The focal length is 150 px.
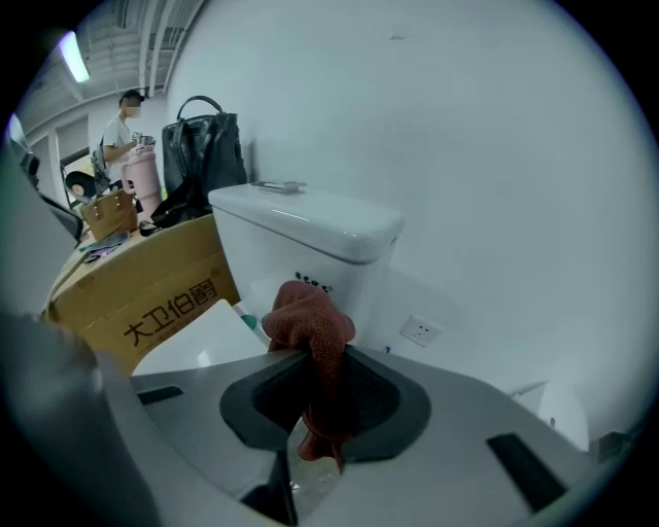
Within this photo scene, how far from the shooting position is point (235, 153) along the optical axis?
14.38 inches

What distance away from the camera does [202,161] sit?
0.305 meters

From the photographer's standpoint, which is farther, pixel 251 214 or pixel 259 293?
pixel 259 293

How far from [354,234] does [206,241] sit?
1.523 ft

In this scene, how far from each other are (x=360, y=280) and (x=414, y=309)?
27.3 cm

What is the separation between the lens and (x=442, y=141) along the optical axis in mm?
172

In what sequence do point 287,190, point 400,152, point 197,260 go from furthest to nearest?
point 197,260
point 400,152
point 287,190

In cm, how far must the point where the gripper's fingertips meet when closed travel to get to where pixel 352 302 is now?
5.5

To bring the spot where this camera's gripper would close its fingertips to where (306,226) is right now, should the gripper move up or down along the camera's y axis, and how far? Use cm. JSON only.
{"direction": "up", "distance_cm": 8.6}

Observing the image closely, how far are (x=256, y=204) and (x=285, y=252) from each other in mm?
68

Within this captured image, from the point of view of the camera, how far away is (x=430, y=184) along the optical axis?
0.702 feet

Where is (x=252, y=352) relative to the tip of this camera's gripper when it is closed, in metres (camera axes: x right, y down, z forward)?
(-0.159, 0.136, 0.183)

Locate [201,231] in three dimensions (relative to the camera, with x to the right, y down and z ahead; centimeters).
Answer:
(-35.8, -9.6, 35.5)

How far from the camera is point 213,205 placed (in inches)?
9.98

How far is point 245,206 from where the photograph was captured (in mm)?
174

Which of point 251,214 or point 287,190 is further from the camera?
point 287,190

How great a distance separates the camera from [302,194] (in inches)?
7.61

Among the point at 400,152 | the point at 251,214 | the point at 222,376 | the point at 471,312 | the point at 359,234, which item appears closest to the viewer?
the point at 222,376

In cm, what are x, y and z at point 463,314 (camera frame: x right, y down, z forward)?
(28.1, 10.3, 25.7)

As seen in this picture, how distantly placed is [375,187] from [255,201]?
217mm

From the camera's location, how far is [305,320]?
0.100 metres

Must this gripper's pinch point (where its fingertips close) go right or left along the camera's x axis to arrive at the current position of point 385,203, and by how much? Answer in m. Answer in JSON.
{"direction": "right", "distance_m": 0.114}

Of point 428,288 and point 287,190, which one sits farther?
point 428,288

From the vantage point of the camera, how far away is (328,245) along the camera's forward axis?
123 mm

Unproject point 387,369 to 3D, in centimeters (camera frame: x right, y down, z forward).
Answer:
(2.9, 5.2, 6.7)

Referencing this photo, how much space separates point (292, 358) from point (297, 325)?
0.022 m

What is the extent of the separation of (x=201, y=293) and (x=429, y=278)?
63.5cm
